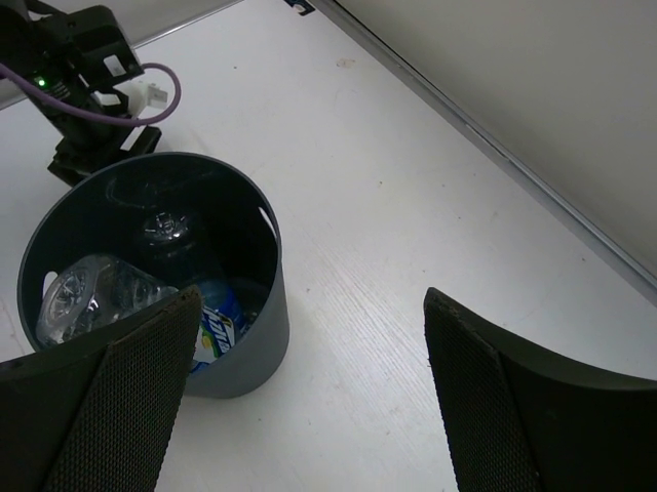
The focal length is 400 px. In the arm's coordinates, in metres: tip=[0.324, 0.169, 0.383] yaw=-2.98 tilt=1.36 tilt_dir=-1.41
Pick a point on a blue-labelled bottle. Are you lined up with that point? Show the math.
Blue-labelled bottle: at (218, 330)
Where the gripper would land if lowered vertically: (322, 407)
Gap right in the image ≈ -0.092 m
Gap up in the image ≈ 0.046 m
Image right, in the arm's axes = (cos(yaw), sin(yaw)) = (cos(-2.98), sin(-2.98)) = (-0.987, -0.161)
Image up, in the arm's axes = (-sin(yaw), cos(yaw)) = (0.161, -0.987)
Move = gap right × image right + gap up × image up = -0.092 × (-0.987, -0.161) + 0.046 × (0.161, -0.987) = (0.098, -0.031) m
Goal = tip + move = (0.324, 0.169) + (0.098, -0.031) = (0.422, 0.138) m
Length of the move = √(0.098² + (-0.031)²) = 0.103 m
Lined up (within 0.02 m)? 0.103 ≥ 0.02, so no
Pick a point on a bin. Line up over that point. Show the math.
Bin: at (252, 343)
Where the gripper would land if lowered vertically: (322, 407)
Gap right in the image ≈ -0.054 m
Gap up in the image ≈ 0.025 m
Image right, in the arm's axes = (cos(yaw), sin(yaw)) = (cos(-2.98), sin(-2.98)) = (-0.987, -0.161)
Image up, in the arm's axes = (-sin(yaw), cos(yaw)) = (0.161, -0.987)
Move = gap right × image right + gap up × image up = -0.054 × (-0.987, -0.161) + 0.025 × (0.161, -0.987) = (0.057, -0.016) m
Goal = tip + move = (0.324, 0.169) + (0.057, -0.016) = (0.381, 0.153) m
Length of the move = √(0.057² + (-0.016)²) = 0.059 m
Lined up before the move (within 0.02 m)? 0.059 ≥ 0.02, so no
